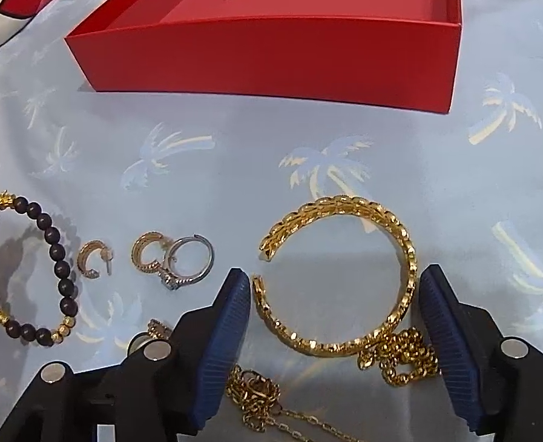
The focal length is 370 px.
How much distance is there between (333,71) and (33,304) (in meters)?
0.182

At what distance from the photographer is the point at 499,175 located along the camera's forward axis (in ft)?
0.442

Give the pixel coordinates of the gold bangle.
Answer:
[339,272]

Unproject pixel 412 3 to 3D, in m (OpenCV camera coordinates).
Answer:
(0.096, -0.155, 0.221)

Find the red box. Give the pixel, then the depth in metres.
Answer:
[273,68], 0.173 metres

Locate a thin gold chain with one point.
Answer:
(325, 430)

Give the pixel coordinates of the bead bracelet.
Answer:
(49, 261)

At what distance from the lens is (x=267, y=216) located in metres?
0.151

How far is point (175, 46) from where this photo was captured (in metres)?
0.180

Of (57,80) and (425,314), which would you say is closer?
(425,314)

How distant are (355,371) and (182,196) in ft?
0.343

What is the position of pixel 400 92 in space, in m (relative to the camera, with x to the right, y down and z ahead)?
(0.059, -0.059, 0.158)

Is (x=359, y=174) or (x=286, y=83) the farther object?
(x=286, y=83)

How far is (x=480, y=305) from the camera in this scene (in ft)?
0.361

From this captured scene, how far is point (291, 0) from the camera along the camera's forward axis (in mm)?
253

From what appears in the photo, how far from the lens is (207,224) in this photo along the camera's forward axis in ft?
0.511

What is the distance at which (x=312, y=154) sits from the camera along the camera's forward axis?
0.536 ft

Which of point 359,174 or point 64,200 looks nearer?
point 359,174

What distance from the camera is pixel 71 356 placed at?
13.4cm

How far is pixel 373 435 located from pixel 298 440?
0.074ft

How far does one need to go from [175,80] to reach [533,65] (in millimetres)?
213
